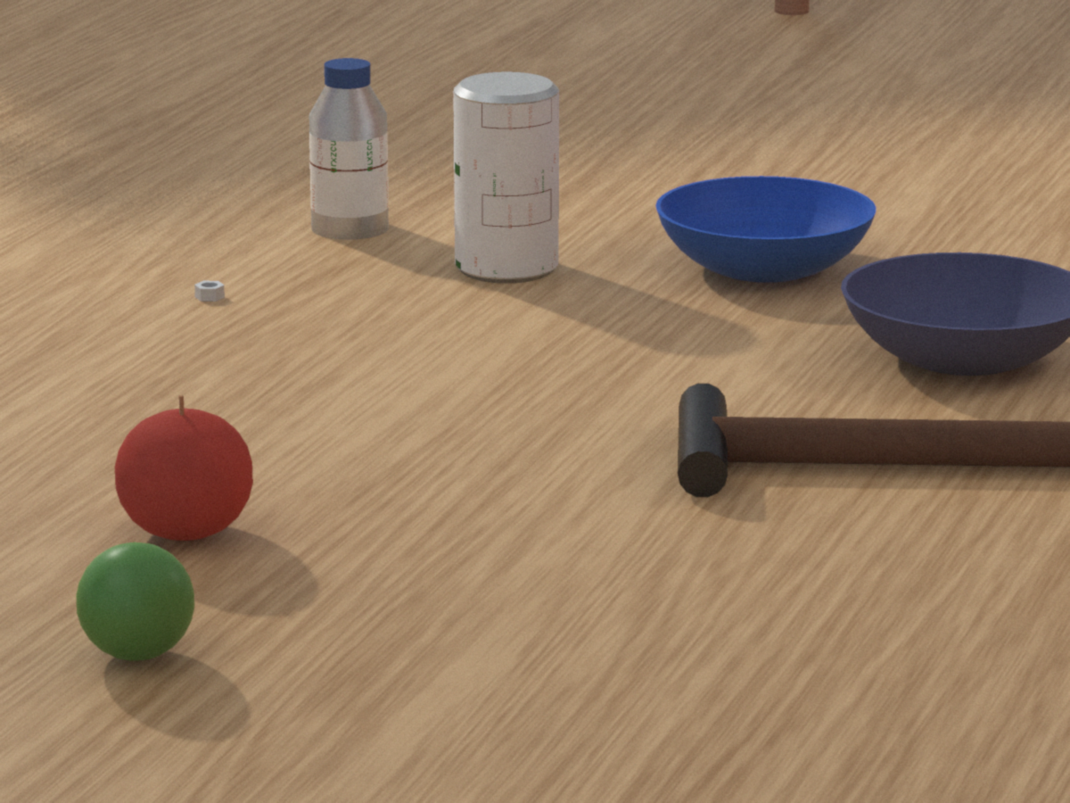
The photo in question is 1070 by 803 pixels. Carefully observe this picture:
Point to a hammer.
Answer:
[850,441]

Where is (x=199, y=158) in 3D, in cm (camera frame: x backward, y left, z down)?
(-262.9, 23.6, -17.1)

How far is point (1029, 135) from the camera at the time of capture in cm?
268.6

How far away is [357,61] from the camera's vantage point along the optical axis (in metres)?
2.44

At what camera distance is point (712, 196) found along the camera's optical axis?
243.1 cm

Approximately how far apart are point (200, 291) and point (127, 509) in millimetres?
411

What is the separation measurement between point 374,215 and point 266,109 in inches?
13.08

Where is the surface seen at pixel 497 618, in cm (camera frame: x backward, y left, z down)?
(-184.9, 1.9, 10.7)

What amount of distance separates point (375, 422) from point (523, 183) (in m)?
0.28

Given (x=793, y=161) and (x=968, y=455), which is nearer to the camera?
(x=968, y=455)

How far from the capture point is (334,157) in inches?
95.63

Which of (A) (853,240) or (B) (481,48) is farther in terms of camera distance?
(B) (481,48)

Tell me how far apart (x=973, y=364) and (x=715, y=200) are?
31.9 cm

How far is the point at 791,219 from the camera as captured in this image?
2.43 m

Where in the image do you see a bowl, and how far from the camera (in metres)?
(962,303), 2.270 metres

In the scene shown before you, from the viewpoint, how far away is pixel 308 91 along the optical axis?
280.1 cm

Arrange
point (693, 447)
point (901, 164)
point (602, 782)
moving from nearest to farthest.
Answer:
point (602, 782) < point (693, 447) < point (901, 164)

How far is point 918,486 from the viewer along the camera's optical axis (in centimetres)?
202.1

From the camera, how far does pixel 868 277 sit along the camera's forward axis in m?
2.25
